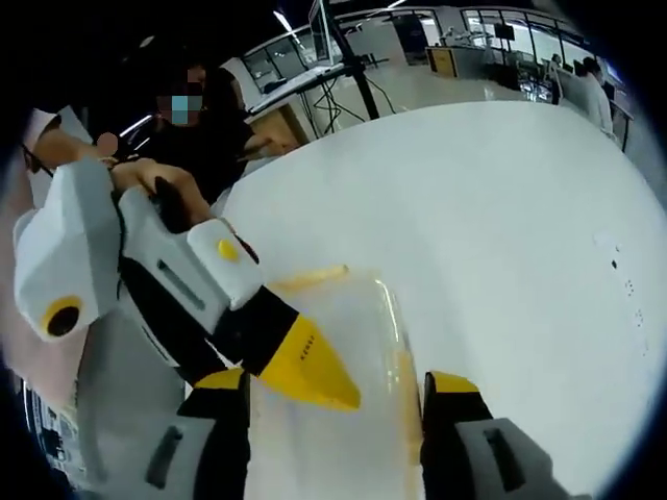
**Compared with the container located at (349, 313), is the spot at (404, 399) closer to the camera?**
yes

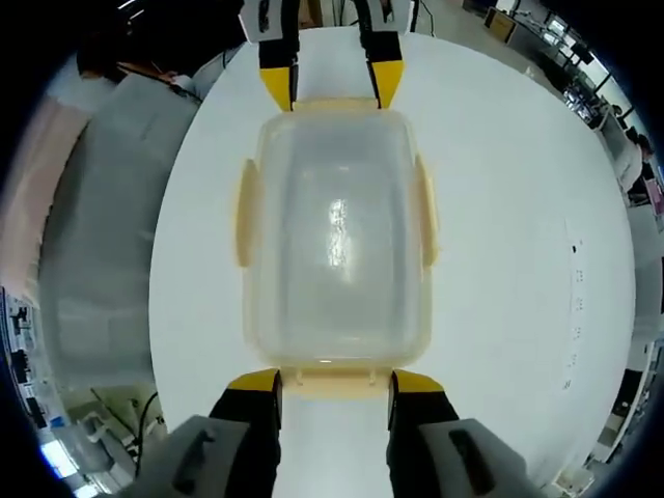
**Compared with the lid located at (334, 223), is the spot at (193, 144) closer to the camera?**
no

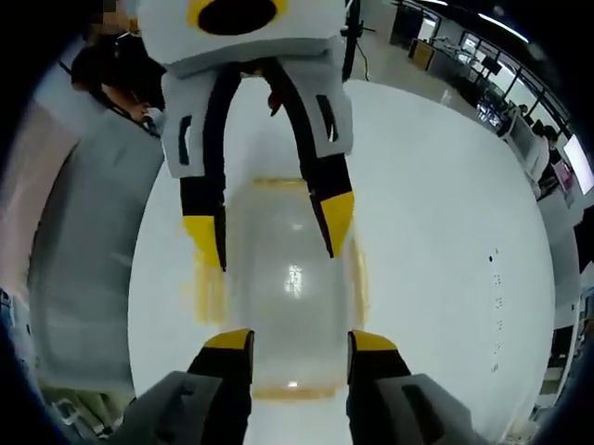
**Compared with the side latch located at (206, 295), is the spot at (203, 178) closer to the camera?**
yes

